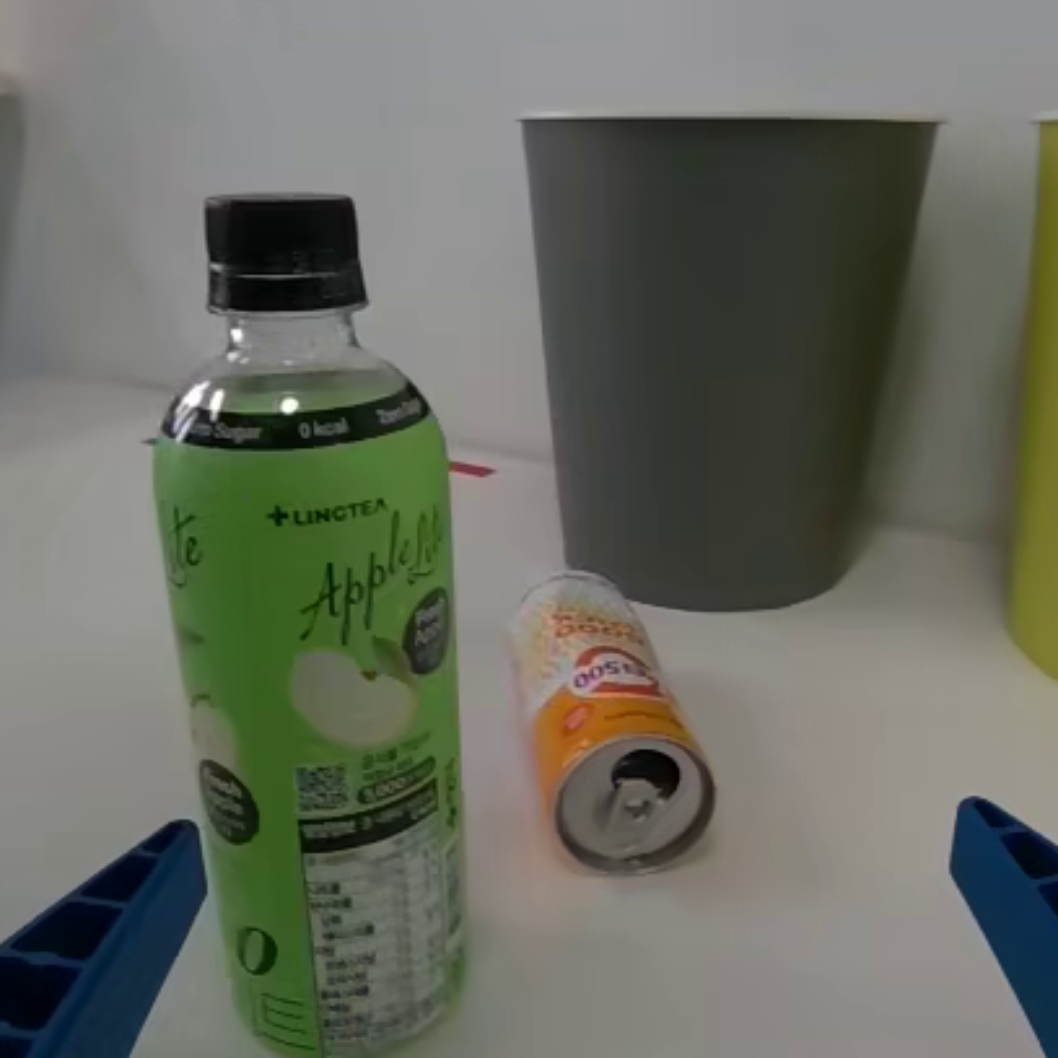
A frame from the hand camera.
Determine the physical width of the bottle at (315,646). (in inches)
2.4 inches
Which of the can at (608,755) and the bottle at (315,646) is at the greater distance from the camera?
the can
